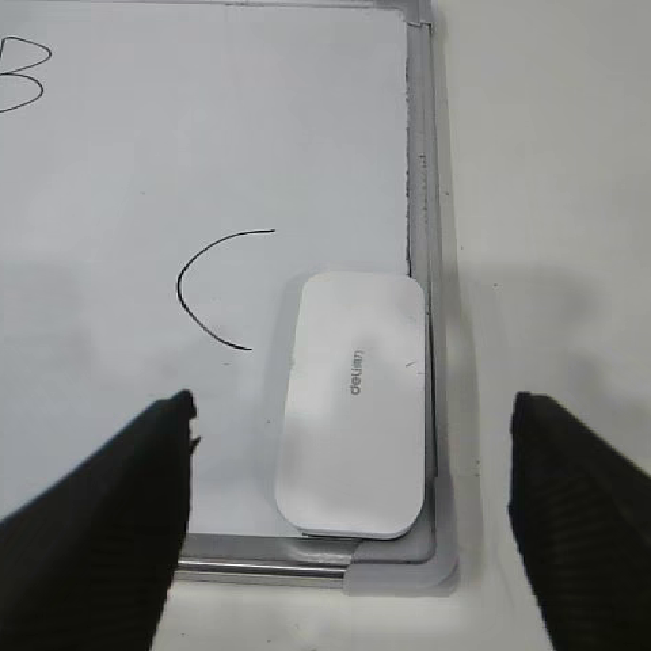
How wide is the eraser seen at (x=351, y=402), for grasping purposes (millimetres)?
Something like 60 mm.

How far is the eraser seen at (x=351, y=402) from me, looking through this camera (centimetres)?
Maybe 28.8 cm.

